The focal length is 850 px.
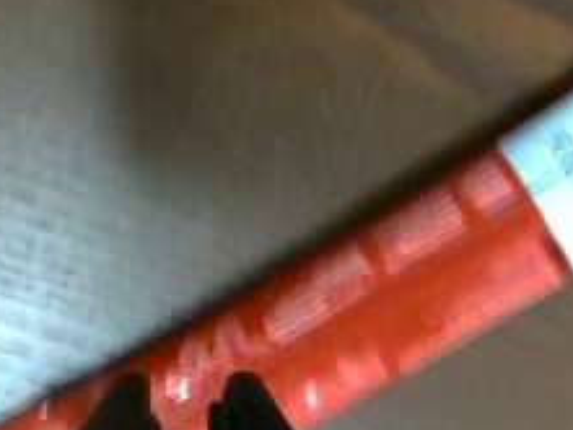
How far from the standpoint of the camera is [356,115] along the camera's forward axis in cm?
17.0

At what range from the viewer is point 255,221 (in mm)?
173

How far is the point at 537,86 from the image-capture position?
0.173m

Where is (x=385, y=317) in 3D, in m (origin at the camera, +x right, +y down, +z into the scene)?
(0.019, 0.020, 0.173)

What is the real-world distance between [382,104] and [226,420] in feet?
0.322

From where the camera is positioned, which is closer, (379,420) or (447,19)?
(447,19)

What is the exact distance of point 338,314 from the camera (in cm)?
17.2

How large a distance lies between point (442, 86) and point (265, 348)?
0.205ft

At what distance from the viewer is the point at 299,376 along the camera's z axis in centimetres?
17.4

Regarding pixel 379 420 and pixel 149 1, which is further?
pixel 379 420

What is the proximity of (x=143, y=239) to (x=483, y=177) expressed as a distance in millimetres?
68

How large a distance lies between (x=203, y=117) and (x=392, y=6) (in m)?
0.043

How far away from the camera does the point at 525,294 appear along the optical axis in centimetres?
17.4

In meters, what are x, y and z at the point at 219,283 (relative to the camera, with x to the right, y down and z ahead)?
(-0.014, 0.014, 0.175)

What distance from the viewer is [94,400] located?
175 mm

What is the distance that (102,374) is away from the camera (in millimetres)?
176

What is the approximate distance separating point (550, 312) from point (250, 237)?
65 millimetres

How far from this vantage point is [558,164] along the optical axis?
170 mm

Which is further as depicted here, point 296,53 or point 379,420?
point 379,420

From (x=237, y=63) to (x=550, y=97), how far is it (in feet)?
0.207

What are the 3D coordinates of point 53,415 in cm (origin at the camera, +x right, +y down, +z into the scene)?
(-4.9, 4.1, 17.5)
